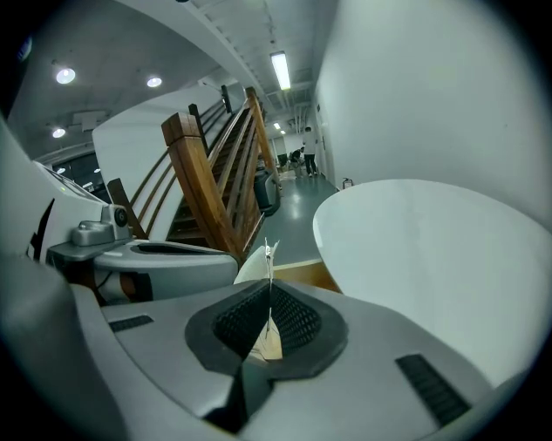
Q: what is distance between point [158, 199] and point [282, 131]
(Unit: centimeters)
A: 413.7 centimeters
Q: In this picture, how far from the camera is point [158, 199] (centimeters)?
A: 151.8 centimeters
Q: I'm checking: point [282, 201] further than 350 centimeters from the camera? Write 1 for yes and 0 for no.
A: 0
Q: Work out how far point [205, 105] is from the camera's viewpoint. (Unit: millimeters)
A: 2460 millimeters
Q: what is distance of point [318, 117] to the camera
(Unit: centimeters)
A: 252.1 centimeters
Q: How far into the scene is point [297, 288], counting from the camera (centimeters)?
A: 9.2 centimeters
